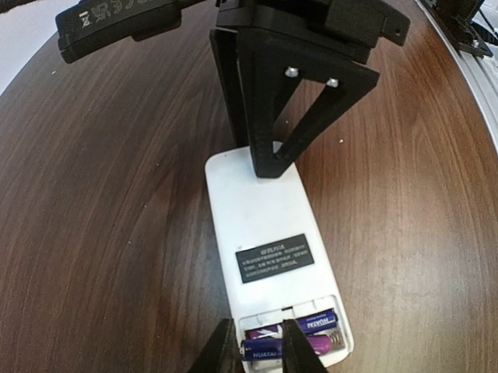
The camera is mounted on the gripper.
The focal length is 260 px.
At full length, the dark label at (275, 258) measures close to 3.6 centimeters.
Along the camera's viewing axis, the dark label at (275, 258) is 12.7 centimeters out.
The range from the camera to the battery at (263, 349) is 10.2 centimeters.
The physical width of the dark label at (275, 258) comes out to 1.6 centimeters.
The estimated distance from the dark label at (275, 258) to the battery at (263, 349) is 4.5 centimeters.
